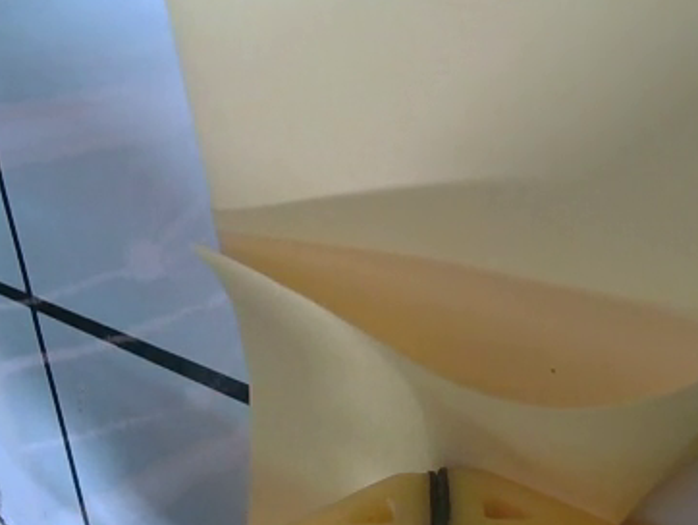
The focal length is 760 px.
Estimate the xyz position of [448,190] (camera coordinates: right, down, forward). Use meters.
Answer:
(0.011, -0.008, 0.081)

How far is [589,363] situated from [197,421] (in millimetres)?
90

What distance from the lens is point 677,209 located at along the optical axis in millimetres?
62

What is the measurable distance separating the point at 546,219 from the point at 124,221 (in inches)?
3.68

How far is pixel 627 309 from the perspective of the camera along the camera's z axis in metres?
0.069

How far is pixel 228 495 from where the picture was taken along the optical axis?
0.144m

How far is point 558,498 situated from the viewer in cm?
8.2

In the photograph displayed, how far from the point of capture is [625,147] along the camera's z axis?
64 mm

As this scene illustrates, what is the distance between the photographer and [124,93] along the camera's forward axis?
0.130m

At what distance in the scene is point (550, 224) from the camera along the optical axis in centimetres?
7.2

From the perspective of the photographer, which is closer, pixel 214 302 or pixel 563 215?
pixel 563 215

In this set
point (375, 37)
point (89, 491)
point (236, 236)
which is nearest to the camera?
point (375, 37)

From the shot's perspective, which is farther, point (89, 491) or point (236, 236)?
point (89, 491)

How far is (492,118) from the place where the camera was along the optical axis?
0.074 metres

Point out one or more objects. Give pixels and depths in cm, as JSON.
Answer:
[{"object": "sheet", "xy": [581, 53], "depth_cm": 6.5}]

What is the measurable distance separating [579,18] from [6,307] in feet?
0.624

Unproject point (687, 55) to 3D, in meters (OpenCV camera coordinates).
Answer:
(0.027, -0.017, 0.058)
